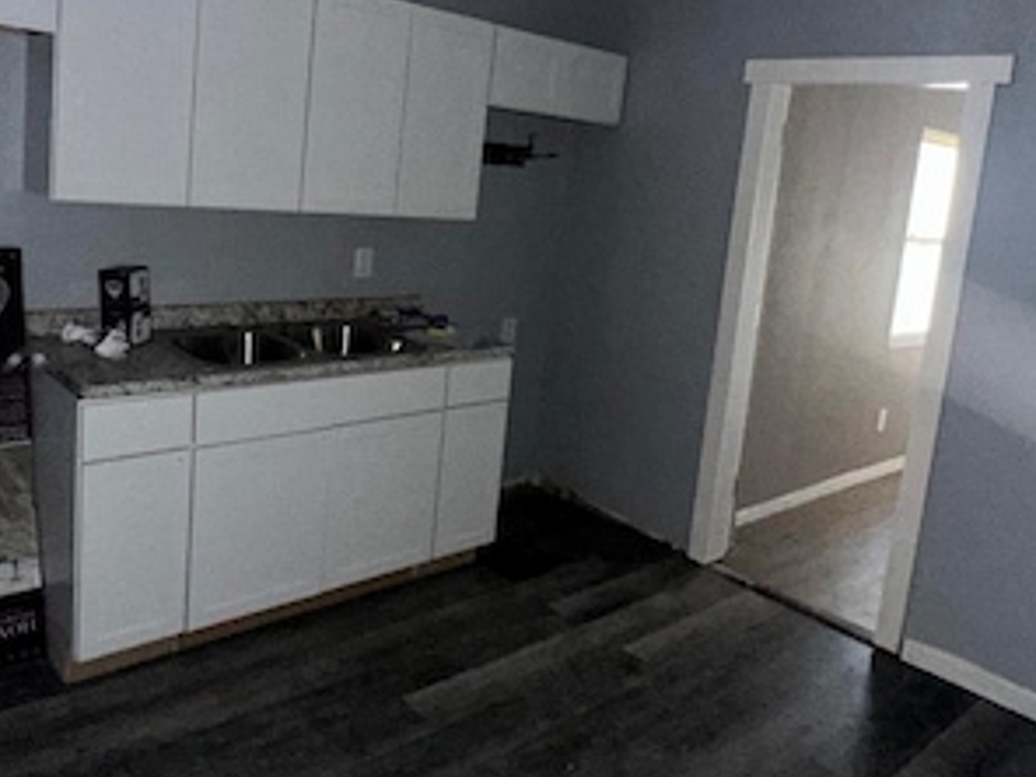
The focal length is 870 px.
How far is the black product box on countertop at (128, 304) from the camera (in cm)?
287.1
